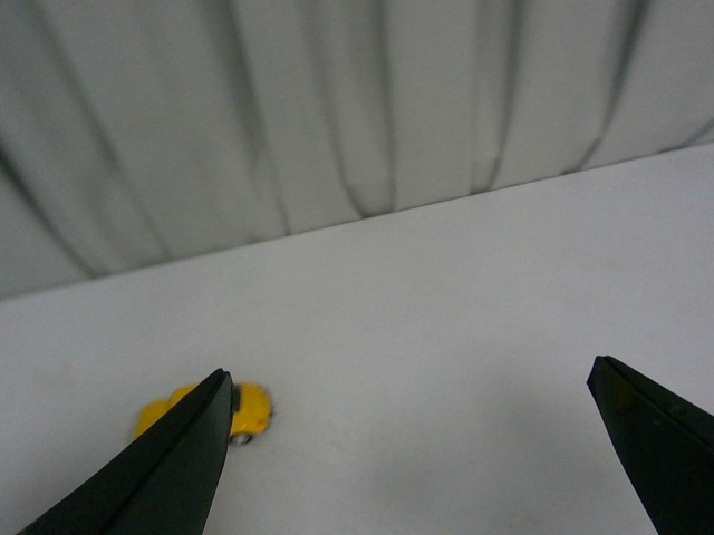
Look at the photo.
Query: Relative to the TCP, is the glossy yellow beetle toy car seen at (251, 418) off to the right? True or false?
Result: False.
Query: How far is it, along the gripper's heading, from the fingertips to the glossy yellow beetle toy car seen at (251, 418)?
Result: About 17 cm.
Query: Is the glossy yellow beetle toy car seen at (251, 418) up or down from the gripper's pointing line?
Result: Down.
